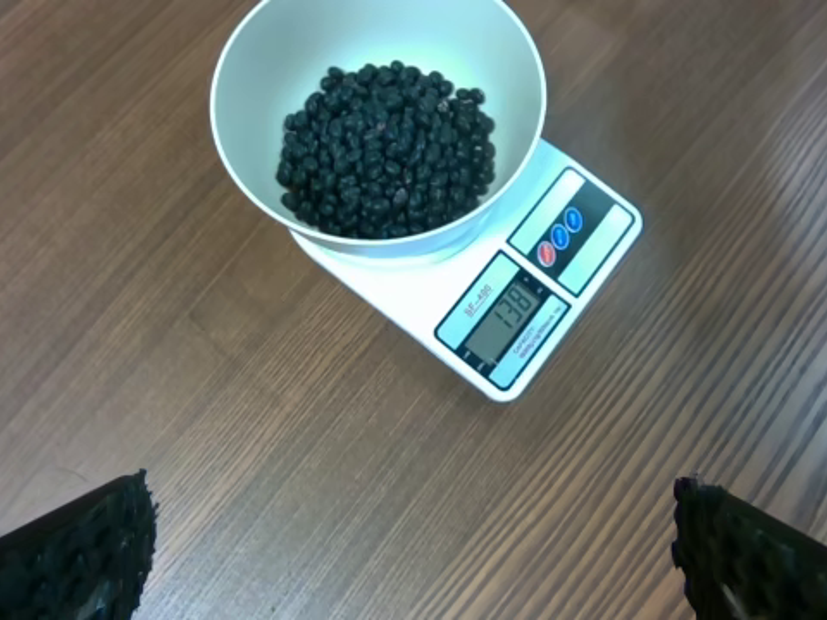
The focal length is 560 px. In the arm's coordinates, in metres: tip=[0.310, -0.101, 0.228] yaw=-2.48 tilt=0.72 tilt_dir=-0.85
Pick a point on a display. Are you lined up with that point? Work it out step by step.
Display: at (517, 303)
Spot straight below the gripper: (443, 477)
Error right in the picture ≈ 0.044 m
Error up in the picture ≈ 0.101 m
Picture right, in the arm's axes = (cos(yaw), sin(yaw)) = (cos(-2.48), sin(-2.48)) = (-0.789, -0.614)
Picture up, in the arm's axes = (-sin(yaw), cos(yaw)) = (0.614, -0.789)
Move = error right × picture right + error up × picture up = 0.044 × (-0.789, -0.614) + 0.101 × (0.614, -0.789) = (0.027, -0.107) m
Goal = tip + move = (0.310, -0.101) + (0.027, -0.107) = (0.337, -0.208) m
Distance to move = √(0.027² + (-0.107)²) = 0.110 m
Lined up (within 0.02 m)? 0.110 ≥ 0.02, so no
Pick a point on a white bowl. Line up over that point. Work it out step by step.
White bowl: at (460, 37)
Spot straight below the gripper: (443, 477)
Error right in the picture ≈ 0.010 m
Error up in the picture ≈ 0.248 m
Picture right, in the arm's axes = (cos(yaw), sin(yaw)) = (cos(-2.48), sin(-2.48)) = (-0.789, -0.614)
Picture up, in the arm's axes = (-sin(yaw), cos(yaw)) = (0.614, -0.789)
Move = error right × picture right + error up × picture up = 0.010 × (-0.789, -0.614) + 0.248 × (0.614, -0.789) = (0.144, -0.202) m
Goal = tip + move = (0.310, -0.101) + (0.144, -0.202) = (0.454, -0.303) m
Distance to move = √(0.144² + (-0.202)²) = 0.248 m
Lined up before moving (within 0.02 m)? 0.248 ≥ 0.02, so no
